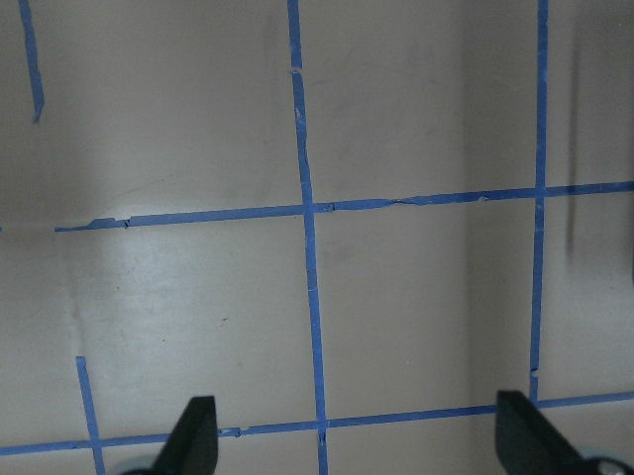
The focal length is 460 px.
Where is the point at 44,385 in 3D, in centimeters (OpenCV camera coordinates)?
(-28.9, 15.6, 48.2)

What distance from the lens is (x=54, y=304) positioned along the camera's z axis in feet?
1.530

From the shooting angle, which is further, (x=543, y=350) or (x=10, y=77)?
(x=543, y=350)

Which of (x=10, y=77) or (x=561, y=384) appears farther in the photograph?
(x=561, y=384)

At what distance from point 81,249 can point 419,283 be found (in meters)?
0.343

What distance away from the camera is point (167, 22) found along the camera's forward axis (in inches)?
16.61

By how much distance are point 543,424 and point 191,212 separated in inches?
15.32

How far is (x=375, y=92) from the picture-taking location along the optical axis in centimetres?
44.2

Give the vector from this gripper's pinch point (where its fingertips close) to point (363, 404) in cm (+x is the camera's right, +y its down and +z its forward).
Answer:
(3.6, 12.5, 34.3)

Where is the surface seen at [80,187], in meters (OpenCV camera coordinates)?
(-0.231, -0.049, 0.446)

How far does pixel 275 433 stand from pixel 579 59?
1.623ft

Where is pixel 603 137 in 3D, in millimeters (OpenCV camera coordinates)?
(286, -101, 461)

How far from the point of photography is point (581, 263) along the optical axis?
48.5 centimetres

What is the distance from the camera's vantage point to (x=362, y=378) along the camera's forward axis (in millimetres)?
498

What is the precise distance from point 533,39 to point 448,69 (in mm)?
87

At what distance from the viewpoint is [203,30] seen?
425 mm

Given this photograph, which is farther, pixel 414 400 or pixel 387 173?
pixel 414 400

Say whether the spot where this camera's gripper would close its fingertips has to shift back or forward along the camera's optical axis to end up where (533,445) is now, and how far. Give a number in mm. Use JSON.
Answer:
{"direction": "back", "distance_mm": 41}

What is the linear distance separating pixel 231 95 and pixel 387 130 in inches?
6.05

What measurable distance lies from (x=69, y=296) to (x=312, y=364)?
0.258 metres

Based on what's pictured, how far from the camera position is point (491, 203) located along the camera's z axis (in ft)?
1.537

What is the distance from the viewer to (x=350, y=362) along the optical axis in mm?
494

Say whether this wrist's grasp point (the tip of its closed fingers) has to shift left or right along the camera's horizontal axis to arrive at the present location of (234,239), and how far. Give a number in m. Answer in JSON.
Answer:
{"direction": "left", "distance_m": 0.097}

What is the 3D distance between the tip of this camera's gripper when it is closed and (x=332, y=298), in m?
0.319

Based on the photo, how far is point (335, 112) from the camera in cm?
44.4
